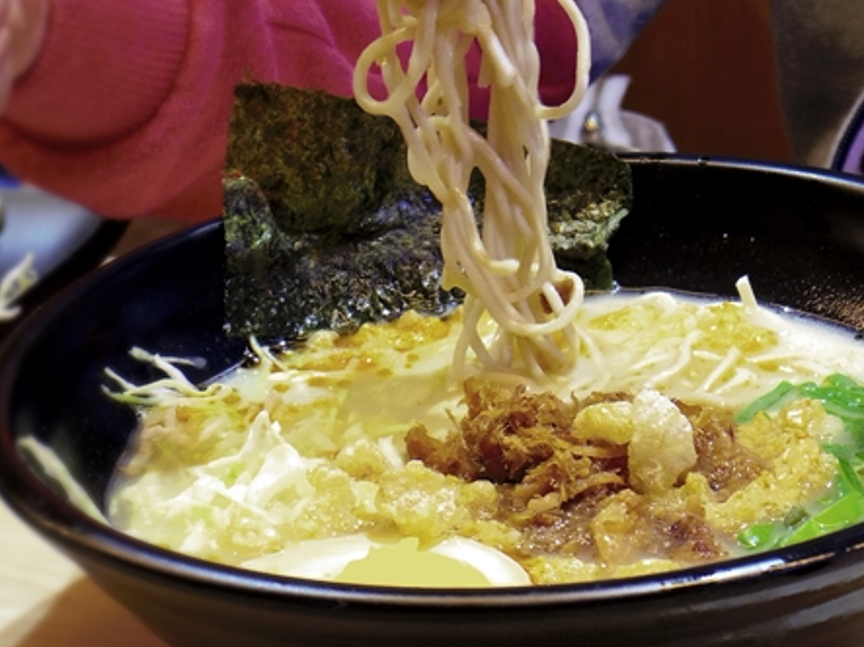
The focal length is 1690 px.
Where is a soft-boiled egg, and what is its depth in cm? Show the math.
Position in the image: (396, 564)
Edge pixels: (246, 562), (525, 571)
Span in the image = √((525 − 246)² + (571 − 562)²) = 279 px
True span ≈ 4.8 cm
Depth = focal length × true span / span in the image = 1690 × 4.8 / 279 = 29.1 cm
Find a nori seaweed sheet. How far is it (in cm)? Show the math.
Position in the image: (365, 215)
Edge pixels: (225, 215), (623, 215)
Span in the image = 623 − 225 = 398 px
True span ≈ 9.0 cm
Depth = focal length × true span / span in the image = 1690 × 9.0 / 398 = 38.2 cm
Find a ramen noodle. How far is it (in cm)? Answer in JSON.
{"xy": [455, 14], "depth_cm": 32.4}
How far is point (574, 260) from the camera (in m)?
0.395
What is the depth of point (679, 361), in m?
0.362
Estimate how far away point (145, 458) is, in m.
0.345
